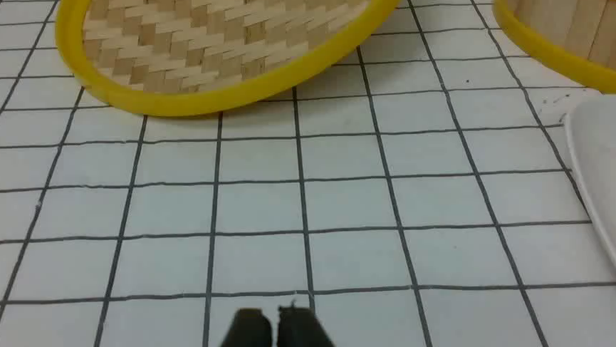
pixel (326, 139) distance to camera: 15.3 inches
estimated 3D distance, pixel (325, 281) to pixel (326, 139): 4.3 inches
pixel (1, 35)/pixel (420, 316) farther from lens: Pixel (1, 35)
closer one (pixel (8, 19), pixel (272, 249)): Pixel (272, 249)
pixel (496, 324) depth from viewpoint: 11.4 inches
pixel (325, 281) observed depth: 12.0 inches
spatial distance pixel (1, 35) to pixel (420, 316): 14.8 inches
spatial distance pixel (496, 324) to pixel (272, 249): 4.3 inches
